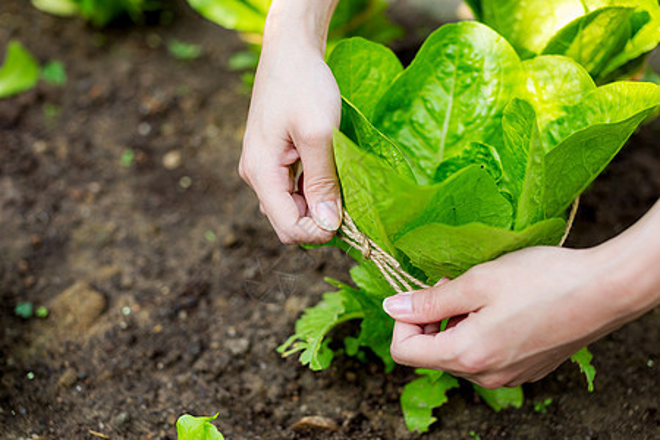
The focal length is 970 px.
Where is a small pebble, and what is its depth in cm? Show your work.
Location: (316, 424)
Opposite edges: (291, 426), (336, 424)
Apparent size = √((336 − 291)² + (426 − 424)²) = 45 px
True size ≈ 3.0 cm
Distance = focal length × true size ÷ apparent size = 970 × 3.0 ÷ 45 = 64.7 cm
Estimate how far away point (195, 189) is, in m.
0.843
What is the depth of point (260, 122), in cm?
56.2
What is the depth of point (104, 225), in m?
0.813
